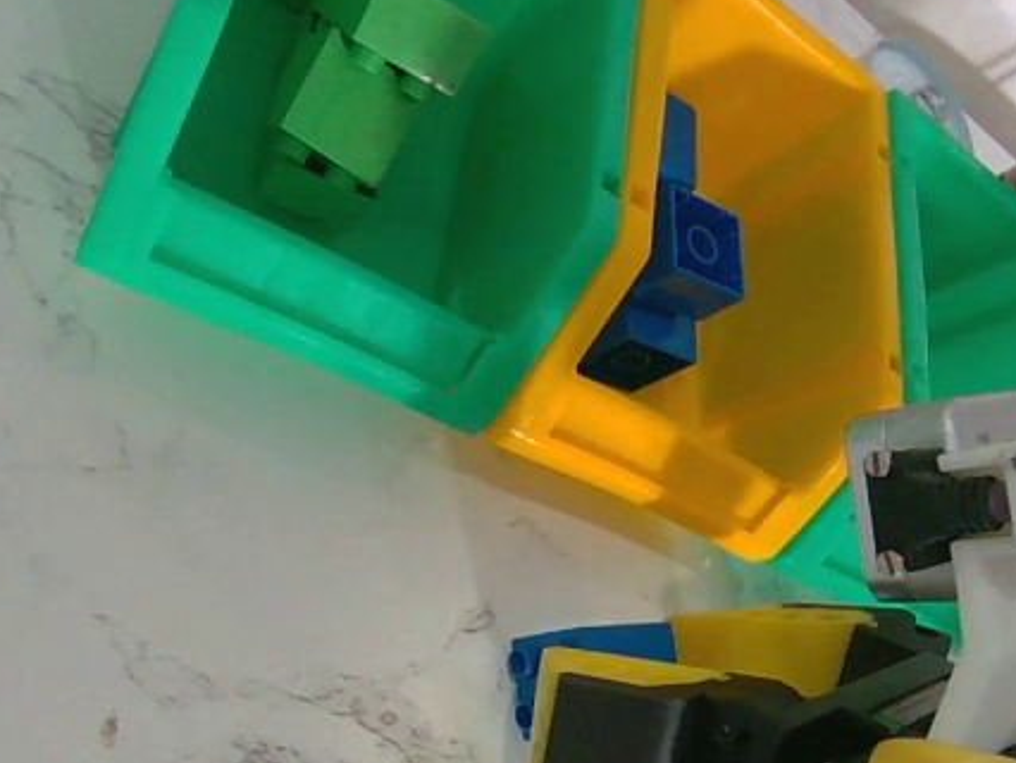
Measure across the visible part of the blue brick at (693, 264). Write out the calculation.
True size: about 3.7 cm
Edge pixels: (681, 312), (710, 203)
Size in pixels = sqrt((710 - 681)^2 + (312 - 203)^2) = 113 px
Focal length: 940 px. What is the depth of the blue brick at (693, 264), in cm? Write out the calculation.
Depth = focal length * true size / size in pixels = 940 * 3.7 / 113 = 30.8 cm
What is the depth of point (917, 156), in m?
0.352
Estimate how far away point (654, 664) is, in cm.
22.6
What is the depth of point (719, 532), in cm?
30.8
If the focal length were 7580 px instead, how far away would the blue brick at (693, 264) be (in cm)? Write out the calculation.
Depth = focal length * true size / size in pixels = 7580 * 3.7 / 113 = 248.2 cm
